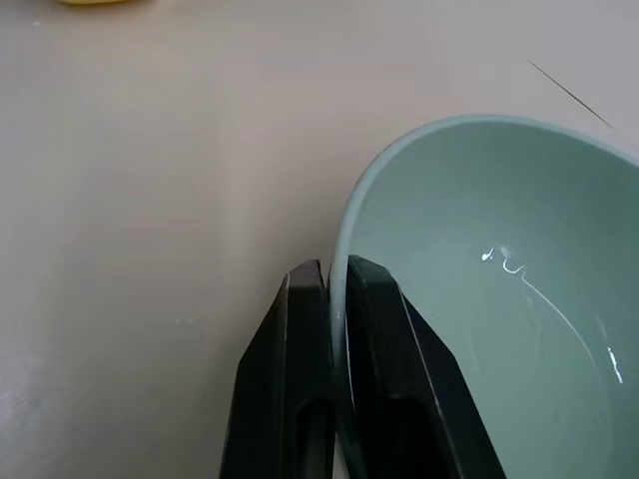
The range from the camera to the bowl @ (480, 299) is 5 inches.
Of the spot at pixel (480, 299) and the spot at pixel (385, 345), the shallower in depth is the spot at pixel (385, 345).
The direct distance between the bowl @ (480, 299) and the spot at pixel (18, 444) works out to 6 inches.
